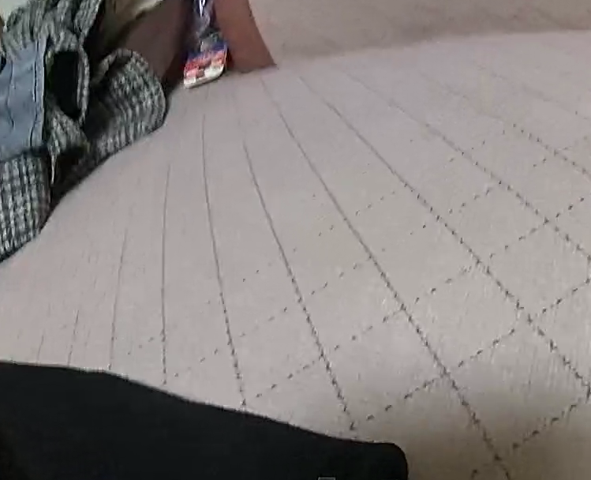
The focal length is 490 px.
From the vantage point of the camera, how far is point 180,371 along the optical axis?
0.649 feet

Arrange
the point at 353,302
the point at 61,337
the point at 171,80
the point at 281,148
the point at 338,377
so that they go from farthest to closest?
the point at 171,80, the point at 281,148, the point at 61,337, the point at 353,302, the point at 338,377

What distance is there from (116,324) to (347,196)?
0.140 m

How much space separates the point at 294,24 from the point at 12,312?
1.398 feet

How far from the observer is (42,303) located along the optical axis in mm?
327

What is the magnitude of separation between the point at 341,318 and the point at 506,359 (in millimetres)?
65

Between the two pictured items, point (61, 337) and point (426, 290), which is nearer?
point (426, 290)

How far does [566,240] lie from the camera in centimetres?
16.2

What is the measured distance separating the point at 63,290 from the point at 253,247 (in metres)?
0.168

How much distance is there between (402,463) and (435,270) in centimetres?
8.2

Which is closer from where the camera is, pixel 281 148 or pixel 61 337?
pixel 61 337

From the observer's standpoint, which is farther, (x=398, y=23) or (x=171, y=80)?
(x=171, y=80)

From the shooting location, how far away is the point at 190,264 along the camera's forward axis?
262mm

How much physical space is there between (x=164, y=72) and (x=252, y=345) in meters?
0.536

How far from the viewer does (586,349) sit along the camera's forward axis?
4.94 inches

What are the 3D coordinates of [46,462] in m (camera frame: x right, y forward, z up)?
(-0.101, 0.158, -0.079)

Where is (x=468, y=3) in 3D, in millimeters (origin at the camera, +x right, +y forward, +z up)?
(156, 421, 244)

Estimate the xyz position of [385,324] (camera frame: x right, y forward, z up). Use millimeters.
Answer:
(32, 169, -30)

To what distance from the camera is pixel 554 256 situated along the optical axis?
0.159 metres

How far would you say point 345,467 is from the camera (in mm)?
114

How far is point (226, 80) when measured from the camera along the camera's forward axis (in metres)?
0.603

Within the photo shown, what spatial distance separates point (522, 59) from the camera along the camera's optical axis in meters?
0.311

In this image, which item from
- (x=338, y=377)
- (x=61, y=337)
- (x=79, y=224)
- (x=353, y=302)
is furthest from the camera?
(x=79, y=224)
